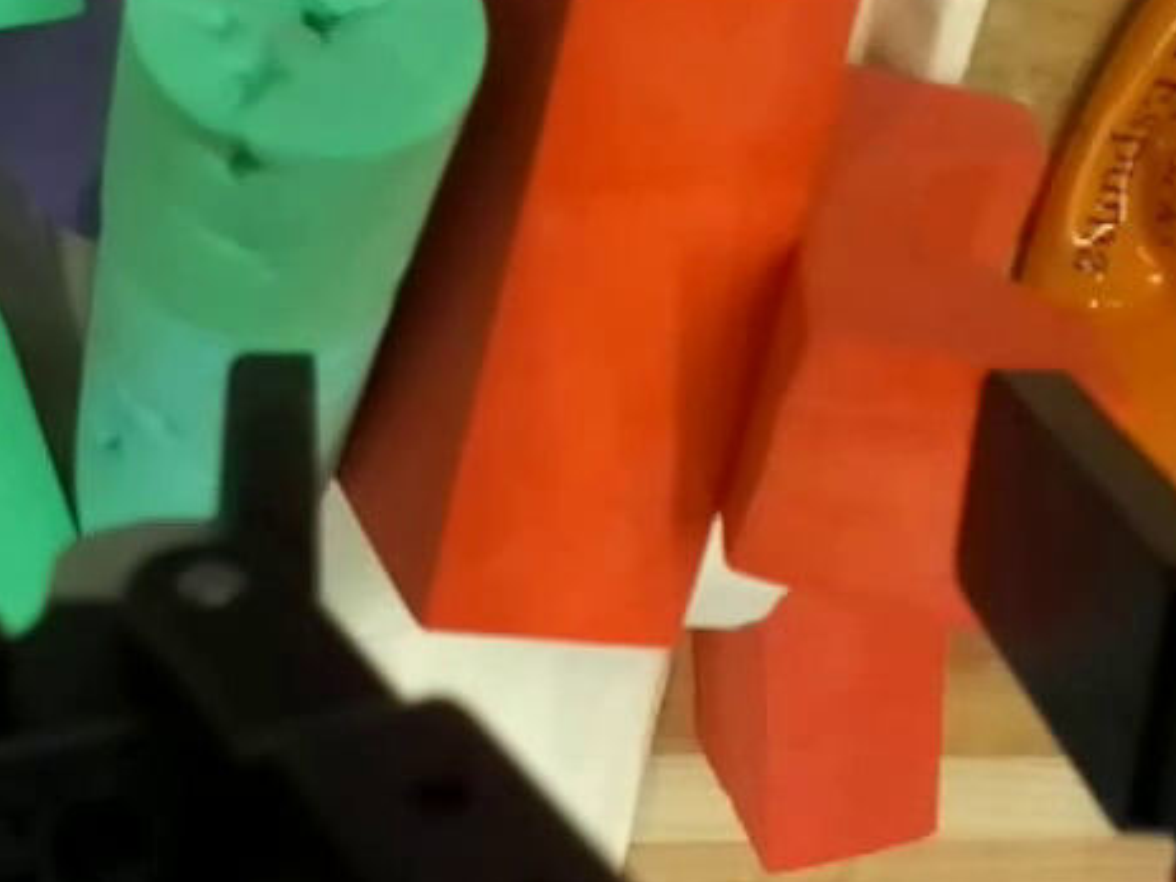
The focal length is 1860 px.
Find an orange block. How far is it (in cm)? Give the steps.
Pixel: (821, 682)
Edge pixels: (697, 732), (943, 732)
Size in pixels = 943 − 697 = 246 px
Physical size ≈ 4.9 cm
Depth = focal length × physical size ÷ size in pixels = 1860 × 4.9 ÷ 246 = 37.0 cm
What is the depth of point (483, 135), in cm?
22.4
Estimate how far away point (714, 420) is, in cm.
22.8
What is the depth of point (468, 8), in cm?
19.7
